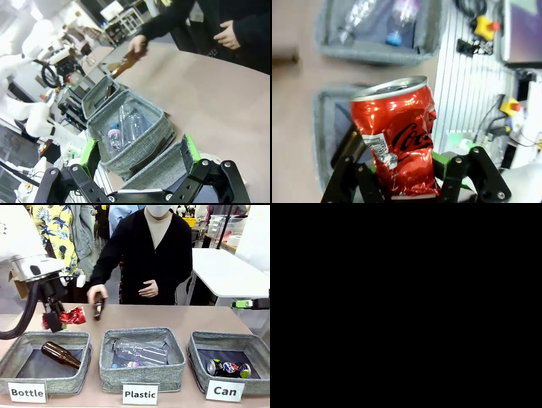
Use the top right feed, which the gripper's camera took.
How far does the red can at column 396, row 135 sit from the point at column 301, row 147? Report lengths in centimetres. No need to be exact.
34 cm
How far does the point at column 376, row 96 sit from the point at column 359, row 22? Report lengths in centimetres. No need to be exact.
28 cm
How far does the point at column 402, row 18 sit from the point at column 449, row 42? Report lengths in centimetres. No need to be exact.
28 cm
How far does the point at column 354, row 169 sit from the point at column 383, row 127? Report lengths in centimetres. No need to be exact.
5 cm
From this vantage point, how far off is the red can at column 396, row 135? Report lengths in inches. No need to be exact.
4 in
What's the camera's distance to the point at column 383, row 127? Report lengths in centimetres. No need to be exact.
10 cm
